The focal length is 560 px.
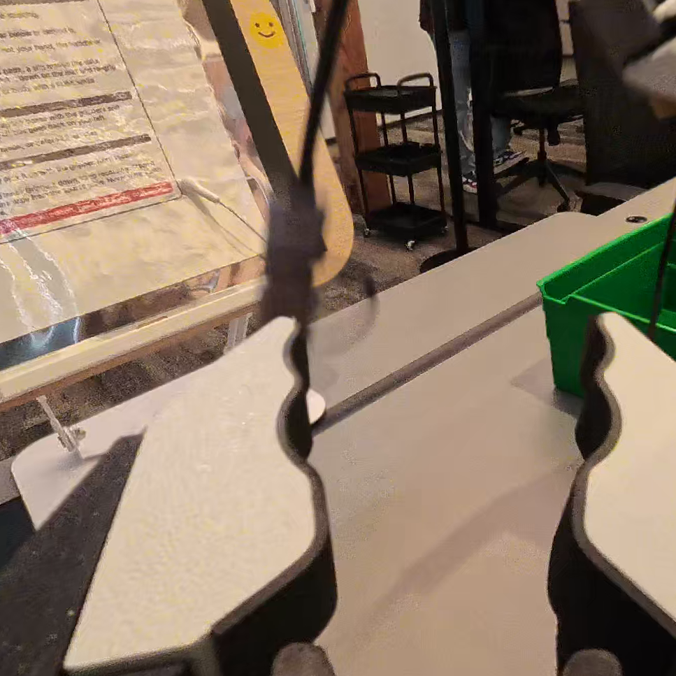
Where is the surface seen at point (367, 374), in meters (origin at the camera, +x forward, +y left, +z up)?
(0.553, -0.039, -0.038)

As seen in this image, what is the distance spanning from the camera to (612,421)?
8.5 centimetres

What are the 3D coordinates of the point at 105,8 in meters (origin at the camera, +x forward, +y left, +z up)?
(0.392, 0.131, 0.200)

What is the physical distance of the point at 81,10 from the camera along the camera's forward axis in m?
0.387

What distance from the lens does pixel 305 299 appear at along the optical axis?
7.08 inches

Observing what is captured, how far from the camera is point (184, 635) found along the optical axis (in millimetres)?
65

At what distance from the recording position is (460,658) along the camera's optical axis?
0.289 metres

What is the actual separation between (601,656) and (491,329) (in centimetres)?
54.7

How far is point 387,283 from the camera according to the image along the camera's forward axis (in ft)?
8.059

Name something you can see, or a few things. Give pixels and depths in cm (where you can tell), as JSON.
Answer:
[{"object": "thin black cable", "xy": [673, 222]}, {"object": "stand", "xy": [1, 48], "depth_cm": 37.1}, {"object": "grey table", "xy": [437, 520], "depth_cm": 37.5}]

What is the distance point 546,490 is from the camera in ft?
1.222

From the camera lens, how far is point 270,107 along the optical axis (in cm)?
44.1
